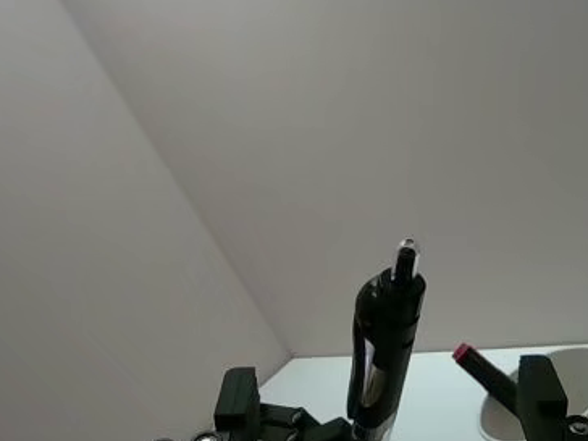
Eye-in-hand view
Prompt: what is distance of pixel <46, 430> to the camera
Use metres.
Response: around 0.871m

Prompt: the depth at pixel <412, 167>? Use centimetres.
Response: around 63.6cm

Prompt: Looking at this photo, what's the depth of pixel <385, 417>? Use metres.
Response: around 0.170m

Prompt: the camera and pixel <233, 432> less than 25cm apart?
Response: yes

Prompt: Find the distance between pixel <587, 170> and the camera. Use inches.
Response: around 19.4in

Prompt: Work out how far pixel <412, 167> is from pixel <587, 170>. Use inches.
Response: around 7.3in

